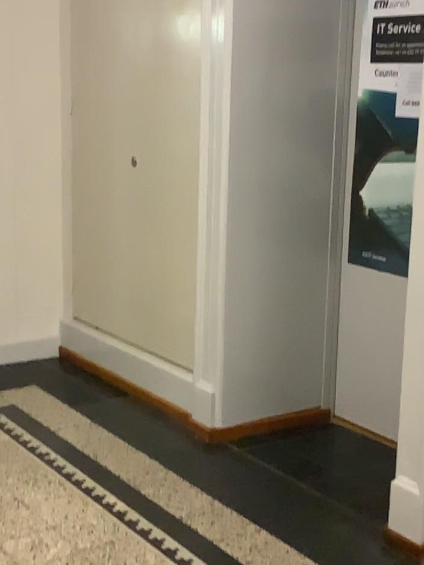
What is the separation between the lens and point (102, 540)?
3196mm

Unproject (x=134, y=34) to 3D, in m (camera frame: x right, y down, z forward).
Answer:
(-0.36, -1.14, 4.37)

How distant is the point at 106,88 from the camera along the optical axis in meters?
4.65

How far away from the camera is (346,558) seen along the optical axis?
312 centimetres

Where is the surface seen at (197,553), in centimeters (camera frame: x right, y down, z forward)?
(-5, 88, 313)

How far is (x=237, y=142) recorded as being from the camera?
3855 millimetres

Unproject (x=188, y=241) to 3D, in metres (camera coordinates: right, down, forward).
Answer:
(-0.10, -0.17, 4.09)

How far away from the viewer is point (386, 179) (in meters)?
4.01

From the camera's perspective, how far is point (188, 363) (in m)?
4.19

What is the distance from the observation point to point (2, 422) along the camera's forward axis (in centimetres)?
426

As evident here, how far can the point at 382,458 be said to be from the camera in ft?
12.9

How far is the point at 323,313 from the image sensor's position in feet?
14.4
